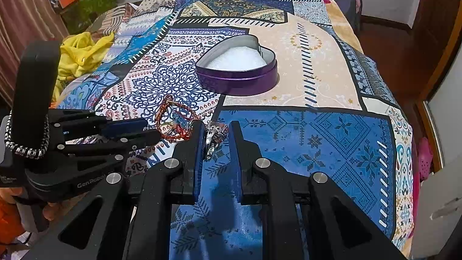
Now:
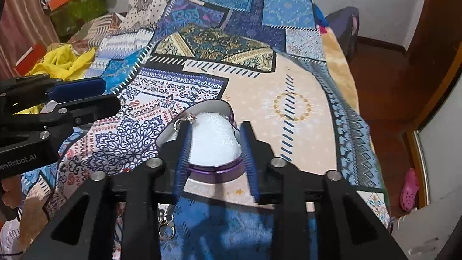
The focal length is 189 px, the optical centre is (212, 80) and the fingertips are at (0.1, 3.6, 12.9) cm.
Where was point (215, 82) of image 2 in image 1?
[238, 31]
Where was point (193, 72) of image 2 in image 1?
[217, 26]
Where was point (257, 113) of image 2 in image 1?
[278, 47]
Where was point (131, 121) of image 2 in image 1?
[165, 66]
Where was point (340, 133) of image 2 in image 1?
[350, 58]
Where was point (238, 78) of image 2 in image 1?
[257, 28]
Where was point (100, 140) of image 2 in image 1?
[137, 83]
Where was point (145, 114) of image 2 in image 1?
[178, 60]
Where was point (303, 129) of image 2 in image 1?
[318, 54]
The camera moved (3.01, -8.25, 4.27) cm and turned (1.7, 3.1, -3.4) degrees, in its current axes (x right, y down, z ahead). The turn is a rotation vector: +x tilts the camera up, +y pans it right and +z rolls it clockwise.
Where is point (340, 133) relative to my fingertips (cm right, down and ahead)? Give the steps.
Same point in image 1: (350, 58)
Lens distortion: too large to triangulate
Depth by eye ≈ 19.6 cm
Right of the camera ≈ 16.6 cm
Down from the camera ≈ 6.8 cm
Offset = (right, down, depth) - fingertips = (16.6, 6.8, 19.6) - (0.1, 3.6, 12.9) = (16.5, 3.2, 6.7) cm
If I closed now, would that point be between the fingertips? no
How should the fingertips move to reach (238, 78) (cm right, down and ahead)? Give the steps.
Same point in image 1: (257, 28)
Lens distortion: too large to triangulate
Depth by eye ≈ 31.0 cm
Right of the camera = (x - centre x) × depth / focal length = (238 - 212) × 31.0 / 189 = 4.3 cm
Down from the camera = (y - centre y) × depth / focal length = (78 - 80) × 31.0 / 189 = -0.3 cm
Offset = (right, down, depth) - fingertips = (4.3, -0.3, 31.0) - (0.1, 3.6, 12.9) = (4.2, -3.9, 18.1) cm
If I closed now, would that point be between the fingertips? no
